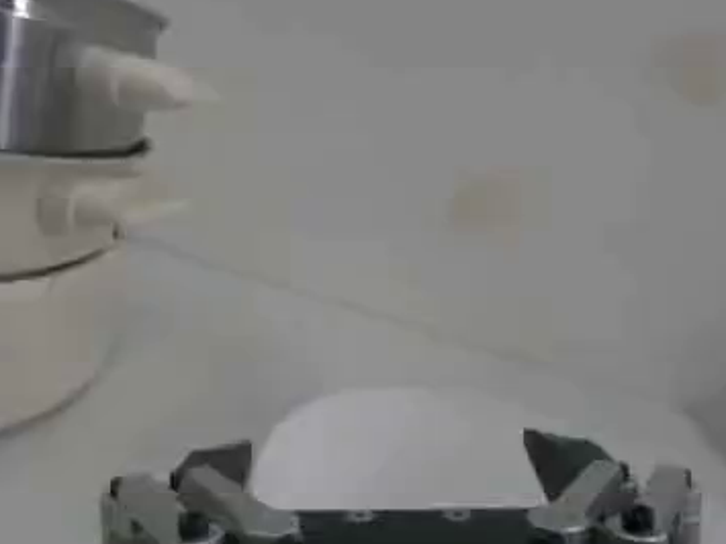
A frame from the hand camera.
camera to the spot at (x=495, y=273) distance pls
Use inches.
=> 26.2
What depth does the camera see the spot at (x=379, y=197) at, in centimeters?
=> 66.3
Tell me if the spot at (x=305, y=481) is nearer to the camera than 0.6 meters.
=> Yes.
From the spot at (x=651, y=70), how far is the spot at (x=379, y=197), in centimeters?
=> 27.3
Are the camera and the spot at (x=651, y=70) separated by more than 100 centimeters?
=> No.
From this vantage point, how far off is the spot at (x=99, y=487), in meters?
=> 0.323
